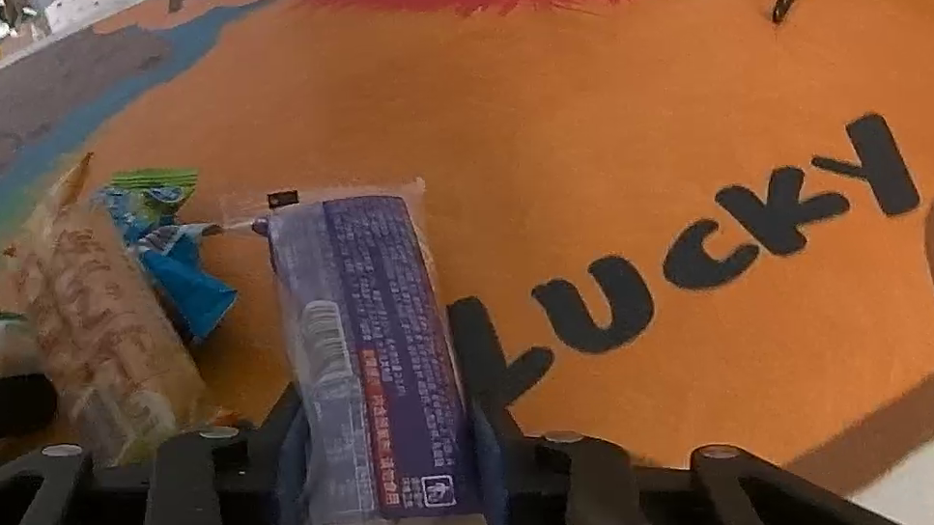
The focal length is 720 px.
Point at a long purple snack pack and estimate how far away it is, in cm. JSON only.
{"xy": [389, 449], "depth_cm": 12.3}
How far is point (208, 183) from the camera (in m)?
0.283
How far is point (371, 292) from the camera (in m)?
0.146
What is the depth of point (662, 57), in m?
0.265
